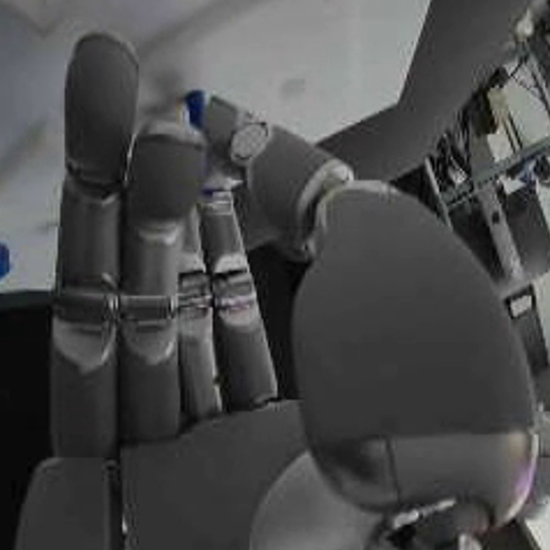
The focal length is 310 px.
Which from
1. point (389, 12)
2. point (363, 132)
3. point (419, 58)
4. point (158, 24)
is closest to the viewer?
point (158, 24)

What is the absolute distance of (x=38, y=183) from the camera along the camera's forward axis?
12.8cm

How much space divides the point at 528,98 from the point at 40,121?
145.80 inches

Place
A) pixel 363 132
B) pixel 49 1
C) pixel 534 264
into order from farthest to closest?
1. pixel 534 264
2. pixel 363 132
3. pixel 49 1

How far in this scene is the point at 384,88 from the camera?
19.6 cm

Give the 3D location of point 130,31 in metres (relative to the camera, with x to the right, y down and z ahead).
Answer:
(-0.047, -0.061, 0.080)

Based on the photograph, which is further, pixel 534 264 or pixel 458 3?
pixel 534 264

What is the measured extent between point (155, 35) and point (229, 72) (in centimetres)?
3.8

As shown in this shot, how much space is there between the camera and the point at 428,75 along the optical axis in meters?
0.210

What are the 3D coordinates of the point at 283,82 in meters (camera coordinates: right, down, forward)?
(0.004, -0.076, 0.140)

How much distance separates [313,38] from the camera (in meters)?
0.118

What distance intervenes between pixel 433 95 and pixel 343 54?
17.3 centimetres

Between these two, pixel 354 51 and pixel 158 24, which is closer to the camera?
pixel 158 24

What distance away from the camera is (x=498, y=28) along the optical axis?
0.169 meters

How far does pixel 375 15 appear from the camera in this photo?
0.117 meters

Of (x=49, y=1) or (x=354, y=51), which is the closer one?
(x=49, y=1)

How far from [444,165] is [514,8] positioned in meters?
1.993

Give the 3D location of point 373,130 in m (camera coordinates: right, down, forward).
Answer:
(0.099, -0.114, 0.286)

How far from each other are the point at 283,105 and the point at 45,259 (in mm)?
219

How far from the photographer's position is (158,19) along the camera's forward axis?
8.0 cm

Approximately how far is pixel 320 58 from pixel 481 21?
135mm

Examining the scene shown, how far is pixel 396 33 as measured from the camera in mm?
137

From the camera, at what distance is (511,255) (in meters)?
1.037
